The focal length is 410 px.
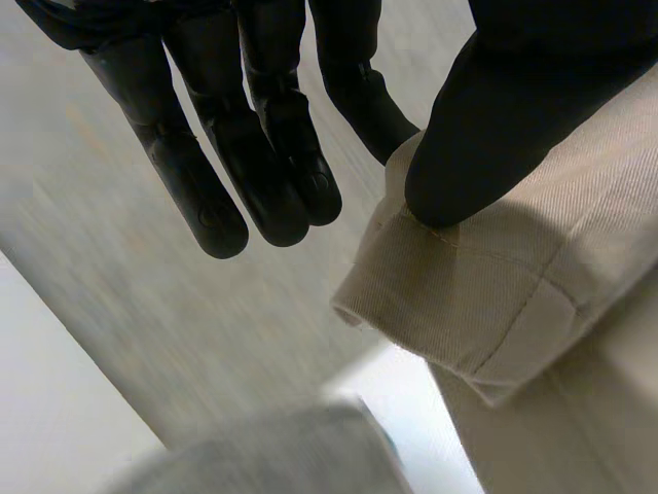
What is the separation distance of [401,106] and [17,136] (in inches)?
25.67

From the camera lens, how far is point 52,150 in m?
0.659

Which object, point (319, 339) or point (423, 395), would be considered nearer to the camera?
point (423, 395)

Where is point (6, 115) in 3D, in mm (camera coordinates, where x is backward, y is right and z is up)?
(-647, -523, 218)

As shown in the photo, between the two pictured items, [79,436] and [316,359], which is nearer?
[79,436]

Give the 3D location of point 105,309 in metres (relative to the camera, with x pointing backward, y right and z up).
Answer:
(-0.680, -0.381, -0.100)

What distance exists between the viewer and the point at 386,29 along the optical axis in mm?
736

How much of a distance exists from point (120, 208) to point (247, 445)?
1.597 feet

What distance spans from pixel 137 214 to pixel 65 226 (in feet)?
0.382

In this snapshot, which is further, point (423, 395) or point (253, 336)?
point (253, 336)

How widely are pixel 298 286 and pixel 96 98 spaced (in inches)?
18.31

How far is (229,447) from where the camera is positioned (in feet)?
1.193

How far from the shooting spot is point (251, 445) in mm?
364

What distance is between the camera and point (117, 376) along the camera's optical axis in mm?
686

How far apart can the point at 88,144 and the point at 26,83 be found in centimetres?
13.3

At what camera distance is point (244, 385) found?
71.9cm

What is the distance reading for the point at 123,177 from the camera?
0.677 meters

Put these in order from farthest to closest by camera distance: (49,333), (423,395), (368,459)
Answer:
1. (49,333)
2. (423,395)
3. (368,459)

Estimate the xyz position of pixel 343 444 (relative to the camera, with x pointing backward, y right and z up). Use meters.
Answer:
(-0.366, 0.013, -0.176)

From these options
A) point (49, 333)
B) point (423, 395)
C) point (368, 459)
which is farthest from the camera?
point (49, 333)

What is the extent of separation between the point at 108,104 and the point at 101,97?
16mm

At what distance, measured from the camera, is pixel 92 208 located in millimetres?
671

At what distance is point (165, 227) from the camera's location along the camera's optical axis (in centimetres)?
69.0
